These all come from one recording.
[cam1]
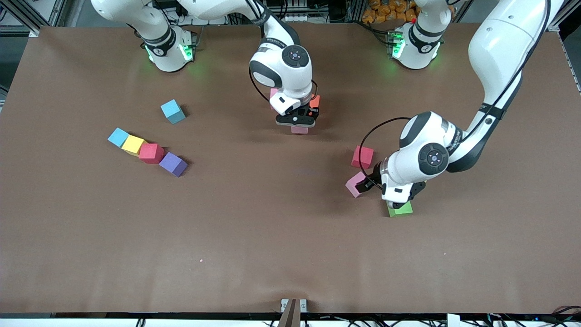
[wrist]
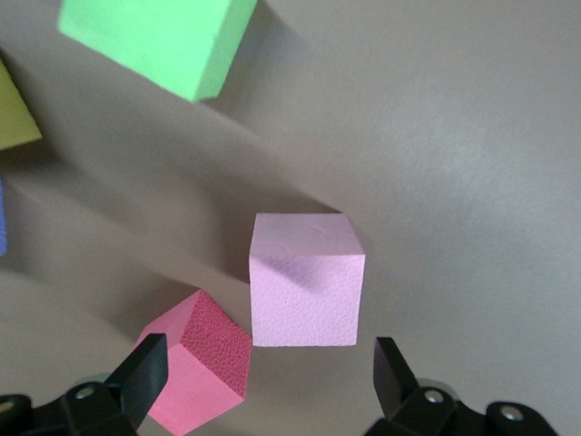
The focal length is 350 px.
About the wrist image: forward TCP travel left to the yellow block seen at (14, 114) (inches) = 2
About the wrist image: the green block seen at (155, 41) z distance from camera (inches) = 6
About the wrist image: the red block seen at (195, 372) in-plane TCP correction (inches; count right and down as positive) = (-2, 1)
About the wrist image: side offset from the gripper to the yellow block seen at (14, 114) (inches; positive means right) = -6
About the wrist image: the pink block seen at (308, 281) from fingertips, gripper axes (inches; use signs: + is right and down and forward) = (1, -1, 1)
